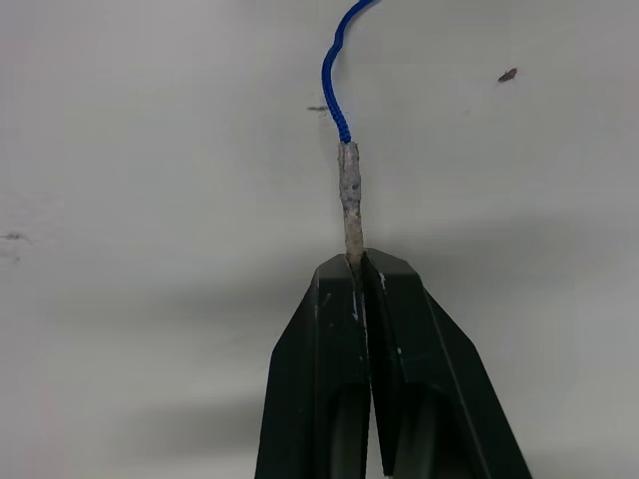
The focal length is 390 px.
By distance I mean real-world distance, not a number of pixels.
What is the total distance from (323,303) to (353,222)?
1.54 inches

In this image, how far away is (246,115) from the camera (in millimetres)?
116

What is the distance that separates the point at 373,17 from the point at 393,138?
3.8 cm

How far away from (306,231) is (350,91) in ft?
0.143

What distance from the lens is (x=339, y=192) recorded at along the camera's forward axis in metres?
0.112

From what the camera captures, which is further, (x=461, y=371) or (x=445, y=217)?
(x=445, y=217)

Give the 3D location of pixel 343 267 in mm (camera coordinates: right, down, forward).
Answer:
(5, 7, 83)

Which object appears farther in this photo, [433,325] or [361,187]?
[361,187]

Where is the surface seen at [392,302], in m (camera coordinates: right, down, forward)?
(0.013, 0.012, 0.071)

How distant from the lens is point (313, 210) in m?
0.112

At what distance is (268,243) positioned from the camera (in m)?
0.112

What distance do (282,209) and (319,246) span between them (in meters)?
0.015

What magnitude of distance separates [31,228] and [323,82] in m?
0.097

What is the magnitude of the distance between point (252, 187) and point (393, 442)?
0.249ft

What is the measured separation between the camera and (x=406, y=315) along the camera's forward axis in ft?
0.224

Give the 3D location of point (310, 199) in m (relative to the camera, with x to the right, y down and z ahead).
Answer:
(-0.003, -0.011, 0.112)

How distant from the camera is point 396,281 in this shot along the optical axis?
0.075m

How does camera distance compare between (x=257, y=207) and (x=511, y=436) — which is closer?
(x=511, y=436)

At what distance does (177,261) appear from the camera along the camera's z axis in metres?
0.113

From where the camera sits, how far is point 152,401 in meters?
0.111

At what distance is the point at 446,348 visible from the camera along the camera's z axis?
6.6cm
